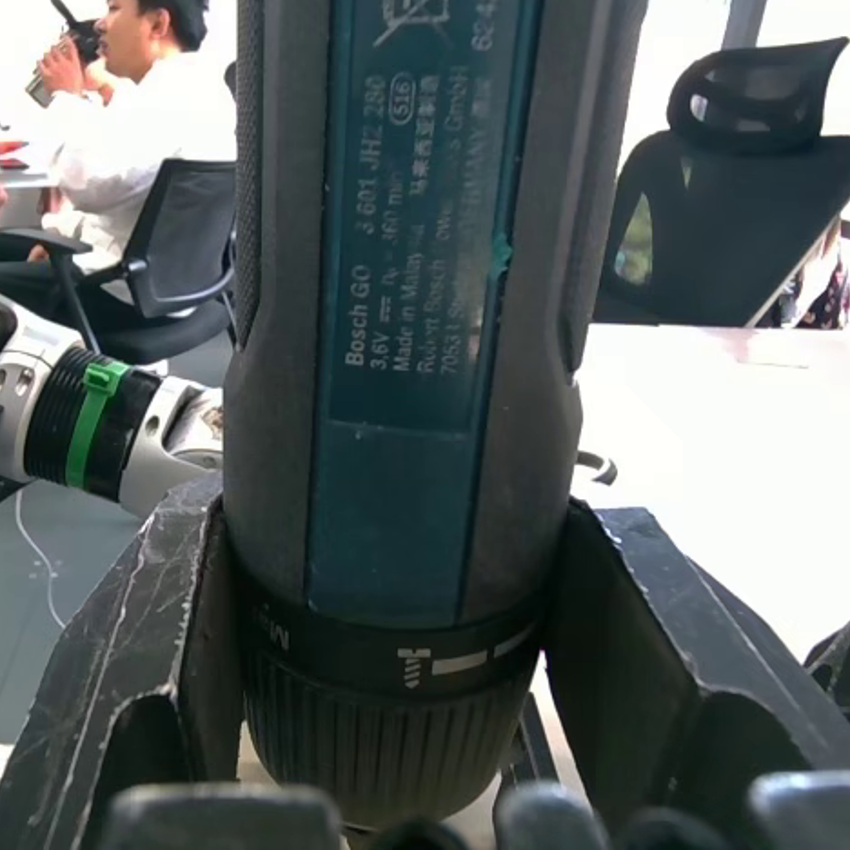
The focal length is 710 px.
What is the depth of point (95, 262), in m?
1.33
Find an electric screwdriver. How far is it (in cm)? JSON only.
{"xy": [429, 124], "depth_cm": 5.7}
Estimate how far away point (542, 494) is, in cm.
6.9
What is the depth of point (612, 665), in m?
0.07
